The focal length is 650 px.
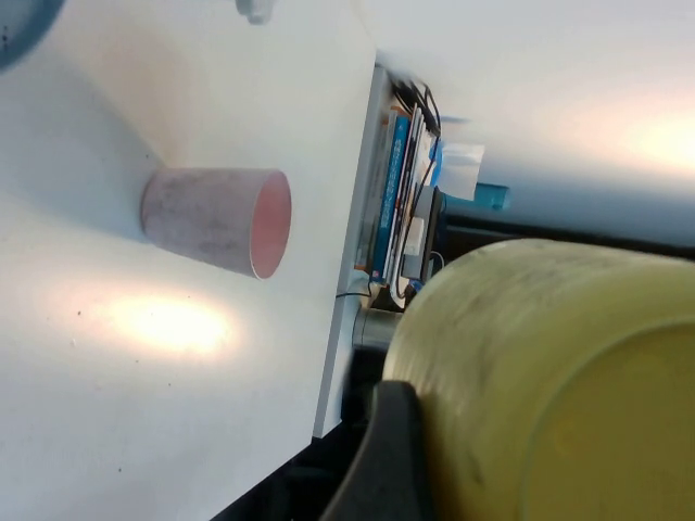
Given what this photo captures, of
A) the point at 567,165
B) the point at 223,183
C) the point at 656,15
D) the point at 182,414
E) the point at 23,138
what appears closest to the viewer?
the point at 23,138

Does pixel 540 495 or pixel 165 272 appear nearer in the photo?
pixel 540 495

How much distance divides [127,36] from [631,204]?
5.458 ft

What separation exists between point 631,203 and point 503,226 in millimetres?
834

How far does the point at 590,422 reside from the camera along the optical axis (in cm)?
10.0

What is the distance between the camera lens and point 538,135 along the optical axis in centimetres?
127.4

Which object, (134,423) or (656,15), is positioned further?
(656,15)

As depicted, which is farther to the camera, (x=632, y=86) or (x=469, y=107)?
(x=469, y=107)

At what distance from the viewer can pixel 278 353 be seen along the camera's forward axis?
0.78 m

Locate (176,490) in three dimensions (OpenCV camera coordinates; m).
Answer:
(-0.144, 0.192, 0.573)

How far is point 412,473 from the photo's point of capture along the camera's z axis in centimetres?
8.2

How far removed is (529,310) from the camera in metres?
0.11

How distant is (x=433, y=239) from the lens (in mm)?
1179

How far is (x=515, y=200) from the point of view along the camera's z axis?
6.738 ft

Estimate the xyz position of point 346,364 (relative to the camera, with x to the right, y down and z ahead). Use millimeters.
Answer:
(7, 166, 1139)

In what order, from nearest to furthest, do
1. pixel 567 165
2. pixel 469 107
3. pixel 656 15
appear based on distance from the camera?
pixel 656 15
pixel 469 107
pixel 567 165

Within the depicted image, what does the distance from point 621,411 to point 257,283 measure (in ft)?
1.97

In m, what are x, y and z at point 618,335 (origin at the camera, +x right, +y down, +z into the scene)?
(0.041, 0.010, 0.099)

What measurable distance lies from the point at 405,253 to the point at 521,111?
322 millimetres

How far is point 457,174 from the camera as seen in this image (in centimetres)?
130.0

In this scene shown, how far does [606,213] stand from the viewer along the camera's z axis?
2009 millimetres

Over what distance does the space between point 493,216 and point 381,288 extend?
141.6 centimetres
